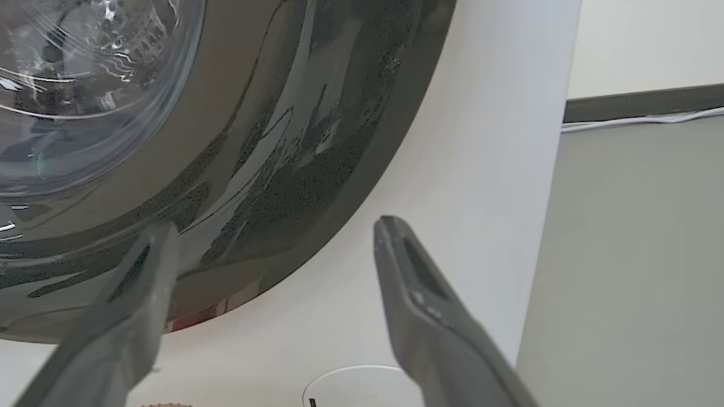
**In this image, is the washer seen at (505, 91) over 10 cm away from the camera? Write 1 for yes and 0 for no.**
1

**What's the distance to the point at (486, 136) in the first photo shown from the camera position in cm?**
23.6 cm

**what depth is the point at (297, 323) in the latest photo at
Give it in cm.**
35.9 cm

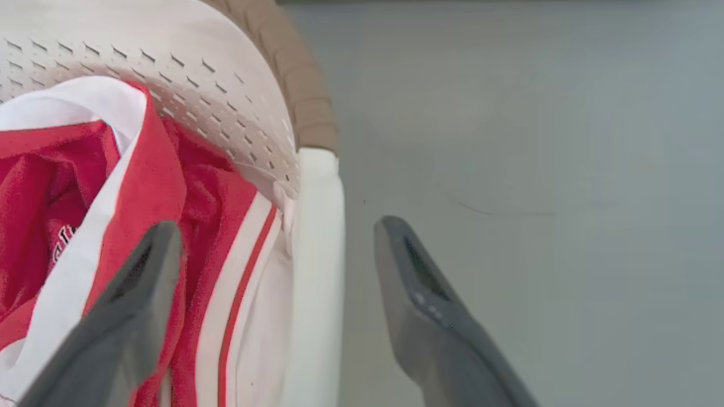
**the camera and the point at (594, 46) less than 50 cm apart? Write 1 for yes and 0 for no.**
1

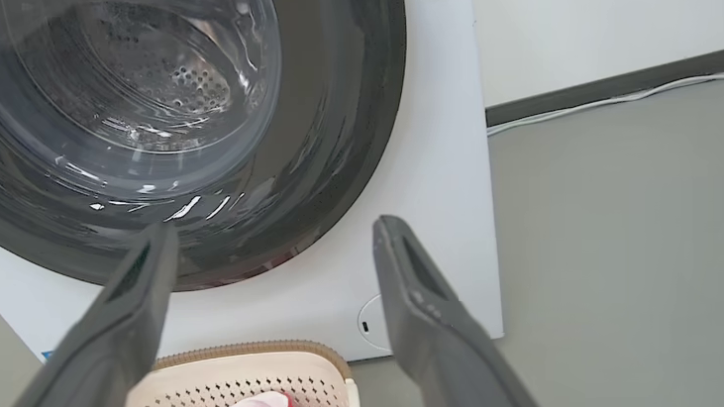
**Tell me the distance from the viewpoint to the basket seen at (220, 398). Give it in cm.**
54.2 cm

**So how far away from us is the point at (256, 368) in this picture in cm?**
52.7 cm

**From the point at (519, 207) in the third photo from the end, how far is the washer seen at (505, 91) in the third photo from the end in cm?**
6.8 cm

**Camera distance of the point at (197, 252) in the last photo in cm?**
47.0 cm

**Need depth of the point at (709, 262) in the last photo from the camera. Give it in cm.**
70.4 cm

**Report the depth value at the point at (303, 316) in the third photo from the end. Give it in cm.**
35.3 cm

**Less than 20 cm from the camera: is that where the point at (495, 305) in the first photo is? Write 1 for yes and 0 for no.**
0

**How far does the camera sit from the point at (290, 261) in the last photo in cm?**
52.5 cm

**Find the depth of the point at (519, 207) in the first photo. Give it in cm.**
26.5 cm

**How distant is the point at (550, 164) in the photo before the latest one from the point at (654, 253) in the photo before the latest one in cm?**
6.3 cm

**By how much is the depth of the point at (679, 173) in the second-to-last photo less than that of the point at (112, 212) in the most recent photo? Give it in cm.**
17.3 cm

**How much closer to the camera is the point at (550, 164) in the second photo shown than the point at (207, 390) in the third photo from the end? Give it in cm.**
12.8 cm

